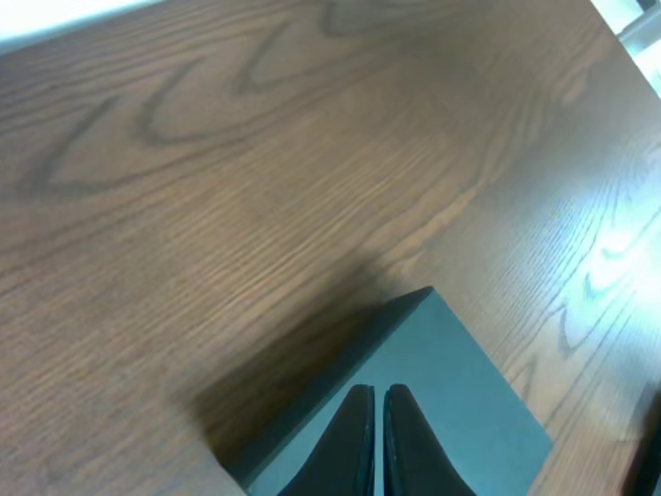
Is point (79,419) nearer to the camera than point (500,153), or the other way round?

point (79,419)

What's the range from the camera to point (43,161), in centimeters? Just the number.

36.9

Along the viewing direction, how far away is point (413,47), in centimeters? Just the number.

55.4

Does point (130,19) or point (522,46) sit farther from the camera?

point (522,46)

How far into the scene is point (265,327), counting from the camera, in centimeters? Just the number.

39.5

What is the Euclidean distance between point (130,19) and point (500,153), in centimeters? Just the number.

43.3

